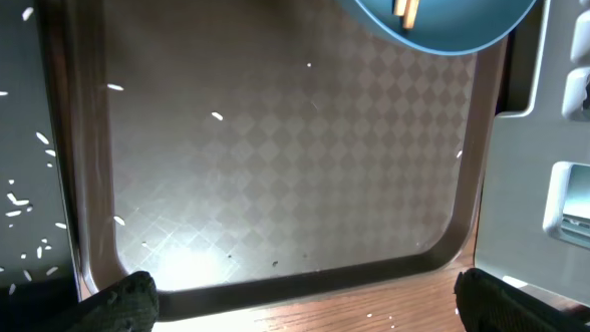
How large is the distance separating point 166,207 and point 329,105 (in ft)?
0.410

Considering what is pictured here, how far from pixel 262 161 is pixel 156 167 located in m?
0.064

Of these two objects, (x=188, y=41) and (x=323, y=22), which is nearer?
(x=188, y=41)

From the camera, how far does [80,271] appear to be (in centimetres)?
18.2

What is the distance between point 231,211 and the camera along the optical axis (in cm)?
21.4

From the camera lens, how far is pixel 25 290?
0.177 metres

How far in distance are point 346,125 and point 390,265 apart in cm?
12.7

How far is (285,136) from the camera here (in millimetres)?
218

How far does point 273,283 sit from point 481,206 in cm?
22.1

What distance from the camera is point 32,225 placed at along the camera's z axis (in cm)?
17.3

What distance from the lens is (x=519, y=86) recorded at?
0.287 meters

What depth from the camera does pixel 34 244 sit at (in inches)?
6.87

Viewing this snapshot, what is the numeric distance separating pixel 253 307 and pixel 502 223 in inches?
9.40

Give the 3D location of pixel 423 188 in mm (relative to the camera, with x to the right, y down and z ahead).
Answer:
(110, 19, 275)

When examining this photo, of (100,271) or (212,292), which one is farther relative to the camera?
(212,292)

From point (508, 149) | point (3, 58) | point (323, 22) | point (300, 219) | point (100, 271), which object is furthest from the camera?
point (508, 149)

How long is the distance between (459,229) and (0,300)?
1.076ft

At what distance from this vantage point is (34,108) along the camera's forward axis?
0.164m

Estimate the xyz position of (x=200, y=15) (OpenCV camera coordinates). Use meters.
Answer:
(-0.053, -0.084, 0.185)

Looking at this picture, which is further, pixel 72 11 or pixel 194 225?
pixel 194 225

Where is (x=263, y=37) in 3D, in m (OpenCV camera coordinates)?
(-0.019, -0.078, 0.201)

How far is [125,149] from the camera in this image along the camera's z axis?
7.23 inches

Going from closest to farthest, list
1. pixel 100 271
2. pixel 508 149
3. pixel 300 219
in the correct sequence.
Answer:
1. pixel 100 271
2. pixel 300 219
3. pixel 508 149
